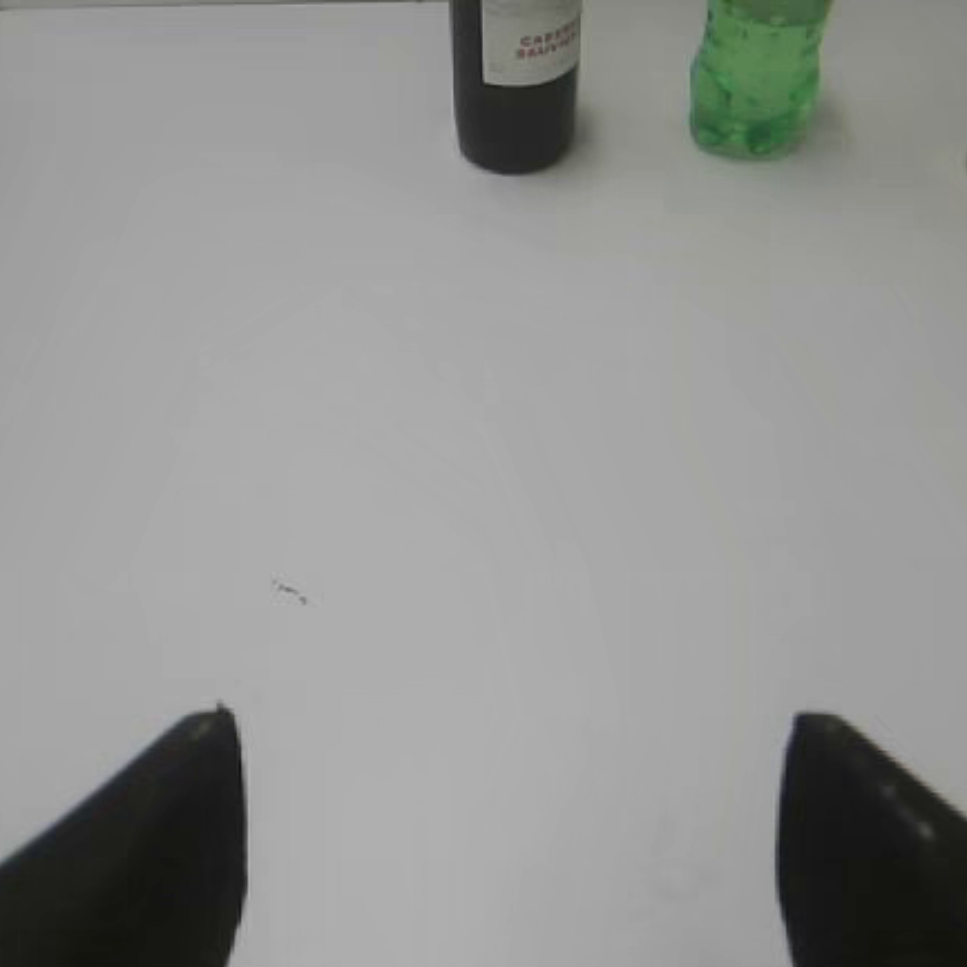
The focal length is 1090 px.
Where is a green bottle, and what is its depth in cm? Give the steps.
Location: (755, 68)
Edges: (693, 66), (819, 84)
Apparent size = sqrt((819 - 693)^2 + (84 - 66)^2) = 127 px
True size ≈ 5.7 cm
Depth = focal length * true size / apparent size = 1090 * 5.7 / 127 = 48.9 cm
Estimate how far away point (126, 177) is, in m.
0.514
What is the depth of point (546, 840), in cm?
31.7
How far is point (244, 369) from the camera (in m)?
0.440
